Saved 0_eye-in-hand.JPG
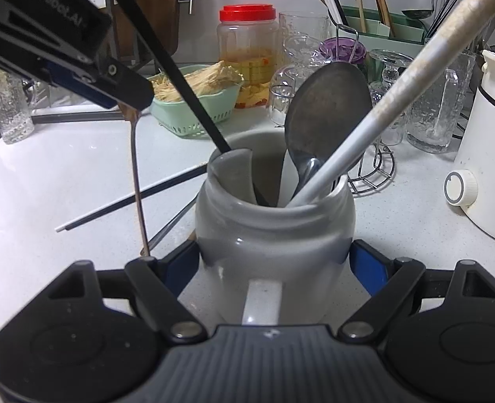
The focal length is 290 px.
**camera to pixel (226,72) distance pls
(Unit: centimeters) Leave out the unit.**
34.7

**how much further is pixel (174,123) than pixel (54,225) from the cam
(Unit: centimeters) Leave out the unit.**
9.7

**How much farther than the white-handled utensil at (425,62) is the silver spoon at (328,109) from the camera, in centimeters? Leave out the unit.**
4.6

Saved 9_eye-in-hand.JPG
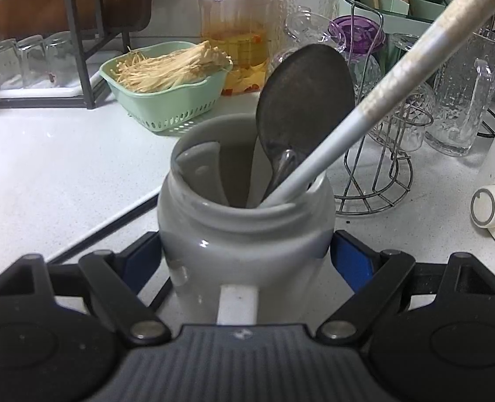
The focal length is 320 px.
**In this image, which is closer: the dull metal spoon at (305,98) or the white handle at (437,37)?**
white handle

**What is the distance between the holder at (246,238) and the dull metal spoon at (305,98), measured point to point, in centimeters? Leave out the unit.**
5.1

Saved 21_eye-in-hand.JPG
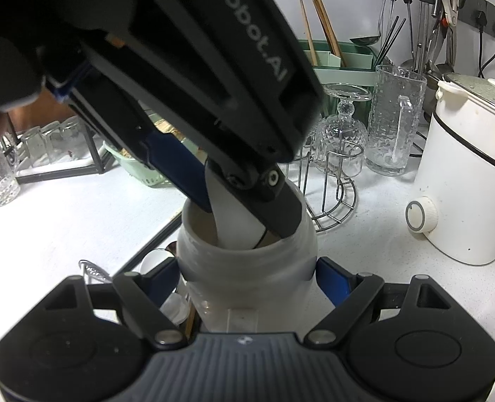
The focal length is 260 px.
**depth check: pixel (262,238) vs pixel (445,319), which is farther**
pixel (262,238)

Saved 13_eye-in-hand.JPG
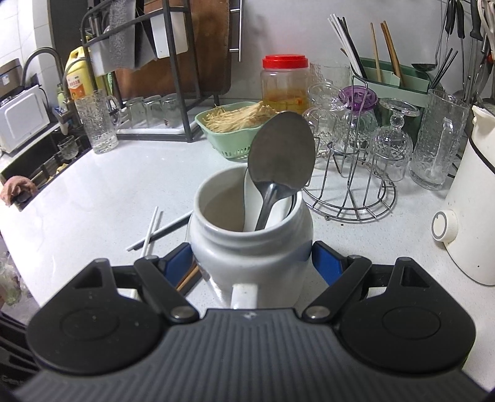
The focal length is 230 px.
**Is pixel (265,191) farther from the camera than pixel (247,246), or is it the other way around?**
pixel (265,191)

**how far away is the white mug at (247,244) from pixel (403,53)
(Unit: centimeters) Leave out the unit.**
49.9

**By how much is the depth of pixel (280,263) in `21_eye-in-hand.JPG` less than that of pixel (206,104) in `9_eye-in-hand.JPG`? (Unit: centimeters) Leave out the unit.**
24.6

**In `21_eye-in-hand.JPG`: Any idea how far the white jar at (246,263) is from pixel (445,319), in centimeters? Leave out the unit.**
8.3

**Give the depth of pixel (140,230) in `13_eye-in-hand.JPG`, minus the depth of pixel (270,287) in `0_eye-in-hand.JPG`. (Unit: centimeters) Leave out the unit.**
18.4

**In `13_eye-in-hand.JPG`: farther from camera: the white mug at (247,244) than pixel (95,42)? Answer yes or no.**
No

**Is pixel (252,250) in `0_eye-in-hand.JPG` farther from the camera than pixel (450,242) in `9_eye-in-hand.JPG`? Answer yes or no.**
No

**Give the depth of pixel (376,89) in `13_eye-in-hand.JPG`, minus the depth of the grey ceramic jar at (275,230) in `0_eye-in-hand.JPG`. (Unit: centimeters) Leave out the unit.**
21.4

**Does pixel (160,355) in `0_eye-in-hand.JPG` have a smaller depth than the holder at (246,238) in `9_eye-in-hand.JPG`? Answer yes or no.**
Yes

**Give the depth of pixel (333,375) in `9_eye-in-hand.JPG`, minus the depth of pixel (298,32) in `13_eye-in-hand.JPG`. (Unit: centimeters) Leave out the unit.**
-34.7

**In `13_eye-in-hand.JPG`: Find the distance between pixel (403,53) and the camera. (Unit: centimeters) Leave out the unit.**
33.2

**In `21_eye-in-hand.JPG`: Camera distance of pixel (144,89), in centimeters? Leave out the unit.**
5.2

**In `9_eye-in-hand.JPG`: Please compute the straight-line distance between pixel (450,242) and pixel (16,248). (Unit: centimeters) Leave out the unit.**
38.3

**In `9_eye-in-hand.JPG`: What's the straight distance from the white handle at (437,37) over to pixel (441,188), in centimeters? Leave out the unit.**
30.3

